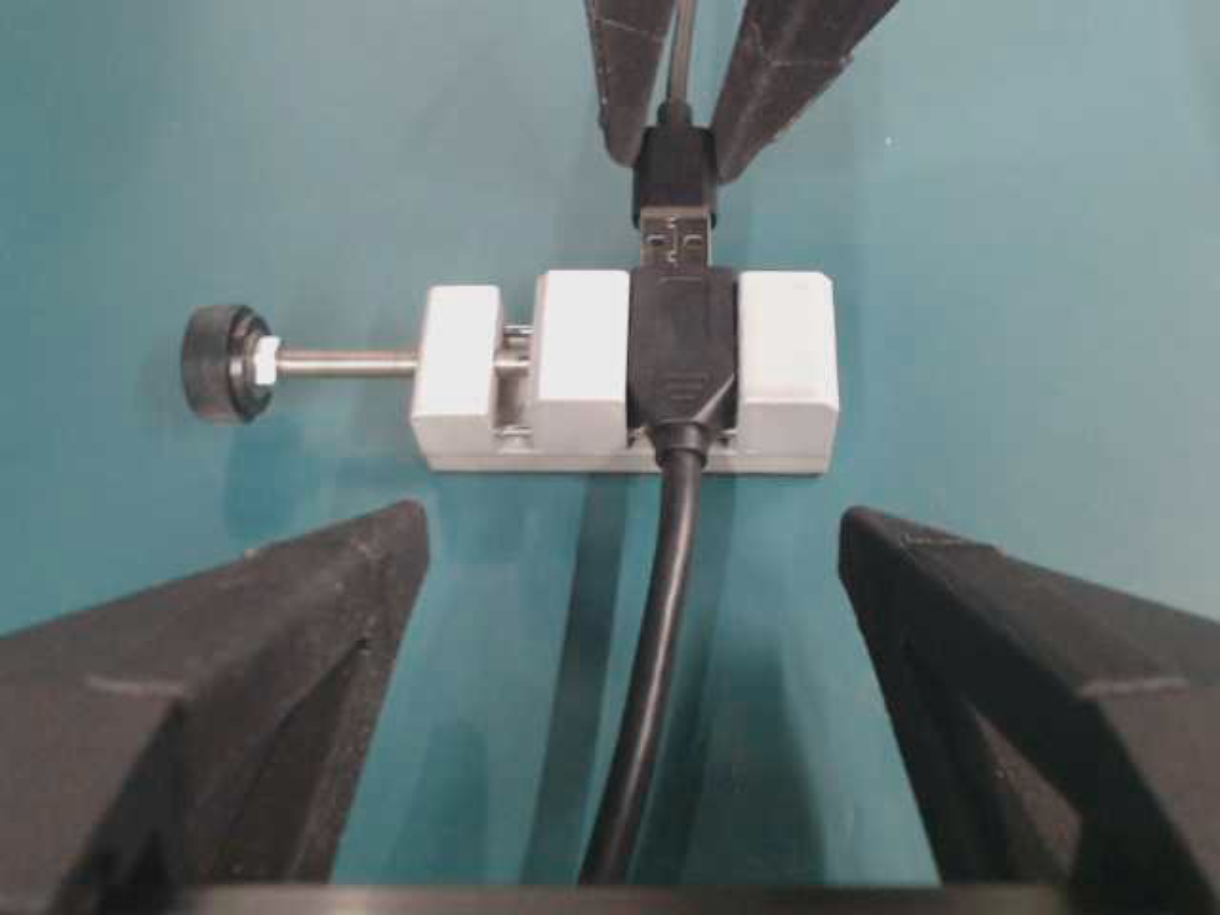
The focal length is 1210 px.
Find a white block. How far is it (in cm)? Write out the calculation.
Position in the image: (578, 361)
Edge pixels: (577, 455), (580, 272)
Size in pixels = sqrt((580 - 577)**2 + (455 - 272)**2) = 183 px
Real size ~ 2.6 cm
Depth = focal length * real size / size in pixels = 1210 * 2.6 / 183 = 17.2 cm
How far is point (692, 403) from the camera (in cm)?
16.4
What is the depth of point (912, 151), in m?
0.223
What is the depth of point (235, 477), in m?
0.195
